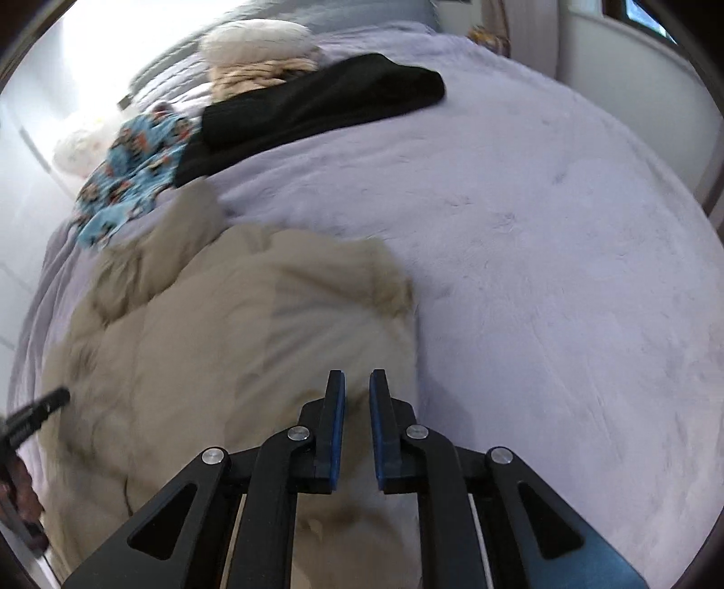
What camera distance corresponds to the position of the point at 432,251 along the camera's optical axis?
0.709 feet

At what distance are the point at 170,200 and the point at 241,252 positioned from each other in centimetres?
28.6

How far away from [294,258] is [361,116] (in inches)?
12.74

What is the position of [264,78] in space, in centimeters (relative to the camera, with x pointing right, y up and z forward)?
(-25.3, 64.1, 55.5)

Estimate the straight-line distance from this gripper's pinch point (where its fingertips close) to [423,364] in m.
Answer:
0.06

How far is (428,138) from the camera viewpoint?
0.31m

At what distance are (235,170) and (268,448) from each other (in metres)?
0.40

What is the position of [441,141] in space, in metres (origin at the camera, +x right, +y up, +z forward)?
(0.112, 0.214, 0.302)

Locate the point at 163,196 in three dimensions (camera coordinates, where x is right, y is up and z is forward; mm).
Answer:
(-353, 203, 396)

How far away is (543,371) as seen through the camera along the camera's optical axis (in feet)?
0.49

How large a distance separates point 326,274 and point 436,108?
38.0 cm

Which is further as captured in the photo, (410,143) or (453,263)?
(410,143)

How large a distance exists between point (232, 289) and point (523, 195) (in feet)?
0.91

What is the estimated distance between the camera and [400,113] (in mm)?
356

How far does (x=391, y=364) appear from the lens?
0.471 feet

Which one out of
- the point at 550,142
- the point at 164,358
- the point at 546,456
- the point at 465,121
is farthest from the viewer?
the point at 465,121

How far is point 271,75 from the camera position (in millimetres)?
563

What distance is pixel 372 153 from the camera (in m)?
0.31

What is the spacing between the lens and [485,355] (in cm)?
16.5

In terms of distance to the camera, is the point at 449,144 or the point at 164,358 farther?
the point at 449,144

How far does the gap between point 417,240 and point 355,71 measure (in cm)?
41.0

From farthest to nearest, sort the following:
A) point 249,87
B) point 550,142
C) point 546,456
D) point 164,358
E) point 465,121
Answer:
point 249,87 → point 465,121 → point 550,142 → point 164,358 → point 546,456

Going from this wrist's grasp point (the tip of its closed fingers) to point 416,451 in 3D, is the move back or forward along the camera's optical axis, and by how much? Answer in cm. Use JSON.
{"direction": "back", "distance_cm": 5.7}

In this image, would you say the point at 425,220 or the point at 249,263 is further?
the point at 425,220

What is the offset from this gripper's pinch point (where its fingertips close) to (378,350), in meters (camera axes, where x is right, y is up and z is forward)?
(0.012, 0.012, 0.020)

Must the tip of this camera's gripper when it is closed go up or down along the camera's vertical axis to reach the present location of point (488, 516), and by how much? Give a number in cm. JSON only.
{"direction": "down", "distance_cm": 2.0}

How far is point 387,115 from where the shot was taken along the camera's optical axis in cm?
35.8
